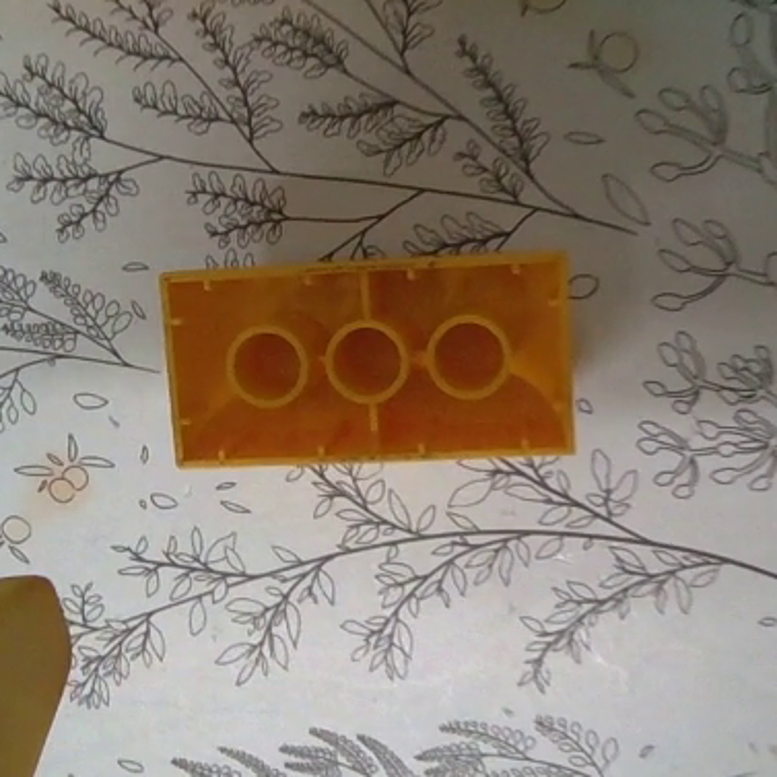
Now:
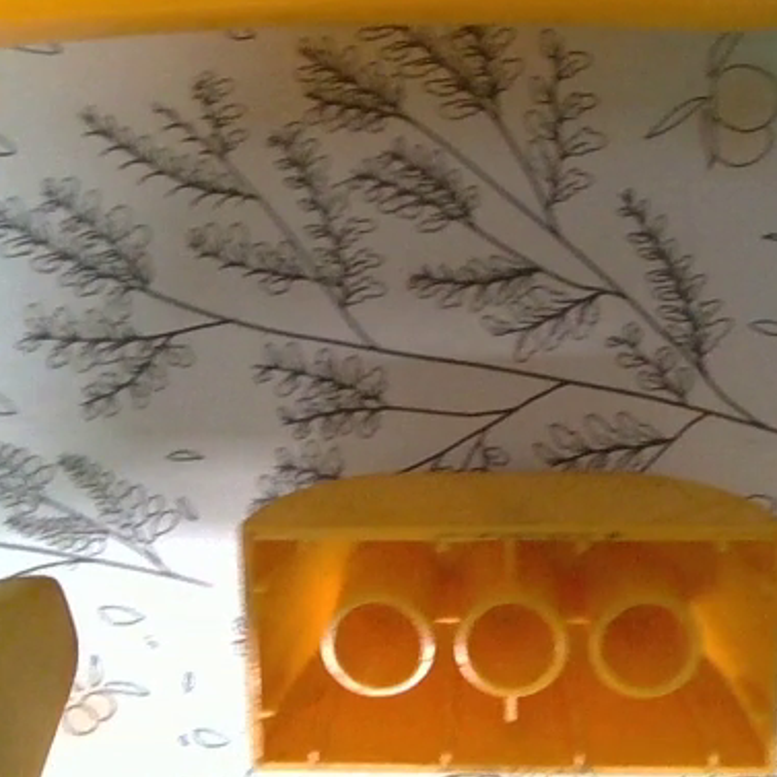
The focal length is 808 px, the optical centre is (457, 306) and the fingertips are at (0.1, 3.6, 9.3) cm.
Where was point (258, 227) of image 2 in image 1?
[184, 83]
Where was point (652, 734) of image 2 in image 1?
[478, 427]
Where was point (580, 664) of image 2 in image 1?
[420, 374]
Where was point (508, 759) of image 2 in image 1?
[369, 451]
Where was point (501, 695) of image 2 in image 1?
[364, 402]
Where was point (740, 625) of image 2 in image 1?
[537, 334]
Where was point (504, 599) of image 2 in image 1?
[359, 323]
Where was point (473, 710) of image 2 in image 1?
[344, 418]
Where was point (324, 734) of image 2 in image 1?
[229, 440]
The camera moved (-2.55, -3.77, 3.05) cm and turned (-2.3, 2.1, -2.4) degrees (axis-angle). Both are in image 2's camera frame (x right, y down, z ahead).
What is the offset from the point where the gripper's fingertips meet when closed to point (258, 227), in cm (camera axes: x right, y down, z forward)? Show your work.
In image 1: (184, 83)
Lens distortion: small
Corrected for the turn = (184, 83) rotated by (2.3, -2.1, 2.4) degrees = (158, 32)
Parallax in y = 32 - 227 = -195 px
Pixels from centre = 32 - 306 = -274 px
Depth = (focal length * move down - pixels from centre * move ahead) / parallax = (808 * (-3.77) - (-274) * 3.05) / (-195) = (-3046.16 - (-835.7)) / (-195) = -2210.46 / (-195) = 11.3 cm
Right of the camera = (x - centre x) * depth / focal length = (258 - 457) * 11.3 / 808 = -2.8 cm
Down from the camera = (y - centre y) * depth / focal length = (227 - 306) * 11.3 / 808 = -1.1 cm
Offset = (right, down, depth) - fingertips = (-2.8, -1.1, 11.3) - (0.1, 3.6, 9.3) = (-2.9, -4.7, 2.0) cm
Is that point where the fingertips would close? no
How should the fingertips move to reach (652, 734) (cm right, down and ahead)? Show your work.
In image 1: (478, 427)
Lens distortion: small
Corrected for the turn = (478, 427) rotated by (2.3, -2.1, 2.4) degrees = (444, 394)
Parallax in y = 394 - 734 = -340 px
Pixels from centre = 394 - 306 = 88 px
Depth = (focal length * move down - pixels from centre * move ahead) / parallax = (808 * (-3.77) - 88 * 3.05) / (-340) = (-3046.16 - 268.4) / (-340) = -3314.56 / (-340) = 9.7 cm
Right of the camera = (x - centre x) * depth / focal length = (652 - 457) * 9.7 / 808 = 2.3 cm
Down from the camera = (y - centre y) * depth / focal length = (734 - 306) * 9.7 / 808 = 5.1 cm
Offset = (right, down, depth) - fingertips = (2.3, 5.1, 9.7) - (0.1, 3.6, 9.3) = (2.2, 1.5, 0.4) cm
Is that point where the fingertips would close? maybe
